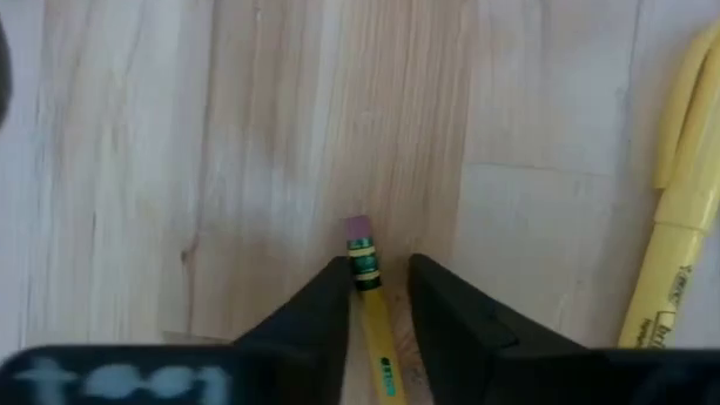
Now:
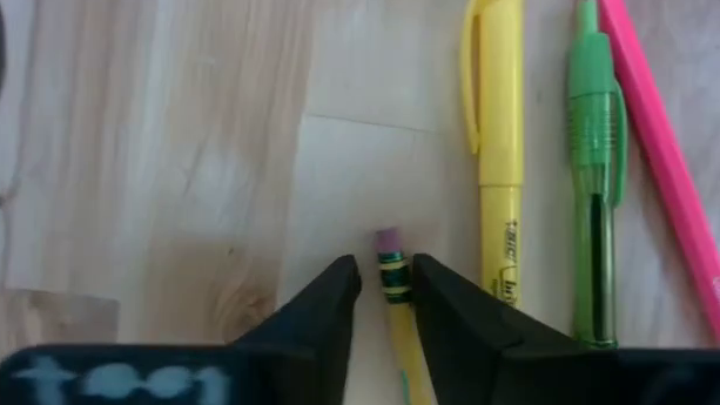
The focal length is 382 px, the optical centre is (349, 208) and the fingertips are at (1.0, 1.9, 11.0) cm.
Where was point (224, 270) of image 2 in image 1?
[393, 318]
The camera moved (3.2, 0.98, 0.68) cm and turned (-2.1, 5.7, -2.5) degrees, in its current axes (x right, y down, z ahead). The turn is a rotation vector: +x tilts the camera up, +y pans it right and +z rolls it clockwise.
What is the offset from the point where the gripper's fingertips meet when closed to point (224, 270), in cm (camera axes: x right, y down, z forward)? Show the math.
In image 1: (393, 318)
Lens distortion: small
Corrected for the turn = (393, 318) rotated by (2.1, -5.7, 2.5) degrees = (350, 303)
Shift in x = 350 - 224 = 126 px
Pixels from centre = 350 - 349 = 1 px
Depth = (focal length * move right - pixels from centre * move ahead) / shift = (382 * 3.2 - 1 * 0.68) / 126 = (1222.4 - 0.68) / 126 = 1221.72 / 126 = 9.7 cm
Right of the camera = (x - centre x) * depth / focal length = (224 - 349) * 9.7 / 382 = -3.2 cm
Down from the camera = (y - centre y) * depth / focal length = (270 - 208) * 9.7 / 382 = 1.6 cm
Offset = (right, down, depth) - fingertips = (-3.2, 1.6, 9.7) - (1.0, 1.9, 11.0) = (-4.2, -0.3, -1.3) cm
Between the fingers? maybe
